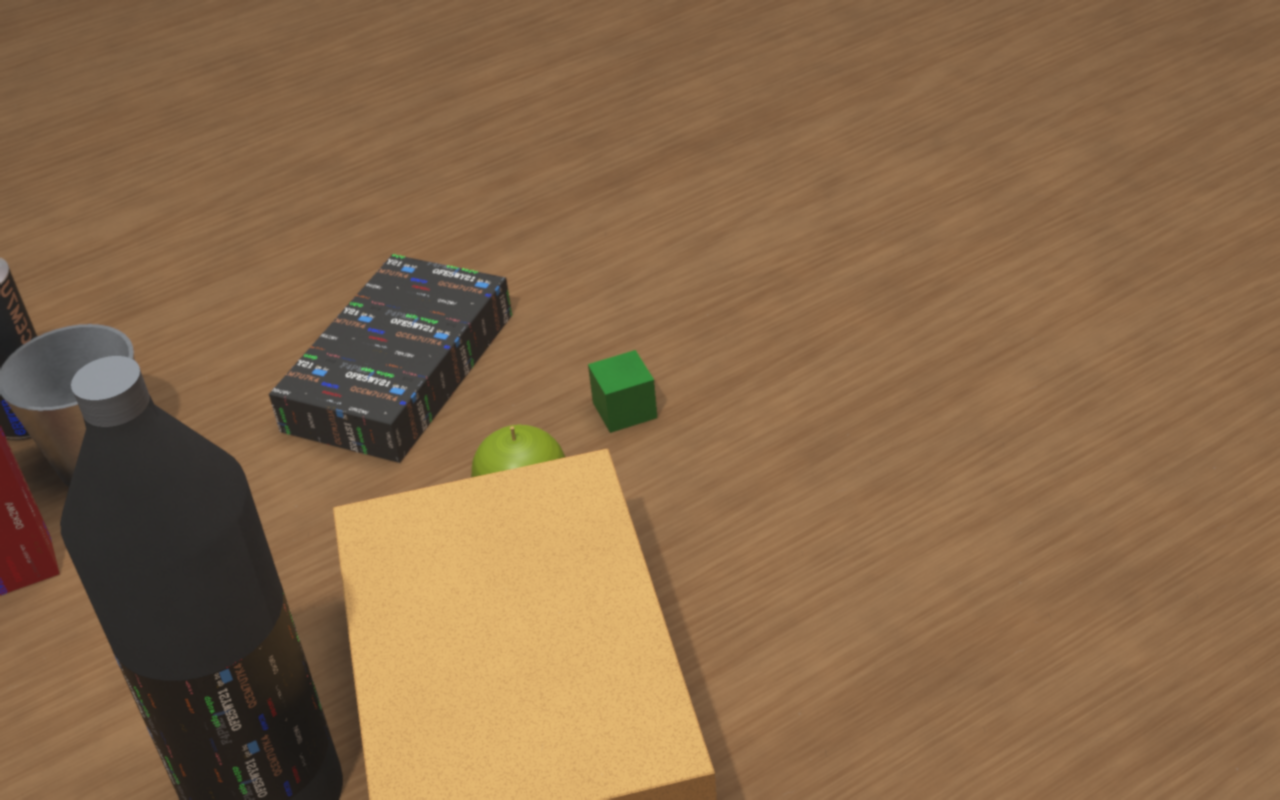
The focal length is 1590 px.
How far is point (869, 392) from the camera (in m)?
1.127
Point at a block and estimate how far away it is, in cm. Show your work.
Position in the image: (623, 391)
Endpoints: (612, 357), (633, 425)
Size in pixels = √((633 − 612)² + (425 − 357)²) = 71 px
Physical size ≈ 5.0 cm
Distance = focal length × physical size ÷ size in pixels = 1590 × 5.0 ÷ 71 = 112.0 cm
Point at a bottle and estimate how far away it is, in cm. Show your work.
Position in the image: (192, 600)
Endpoints: (98, 619), (273, 561)
Size in pixels = √((273 − 98)² + (619 − 561)²) = 184 px
Physical size ≈ 8.5 cm
Distance = focal length × physical size ÷ size in pixels = 1590 × 8.5 ÷ 184 = 73.5 cm
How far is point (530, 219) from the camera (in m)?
1.321
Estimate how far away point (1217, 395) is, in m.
1.098
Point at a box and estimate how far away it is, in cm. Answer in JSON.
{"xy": [392, 357], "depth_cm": 113.6}
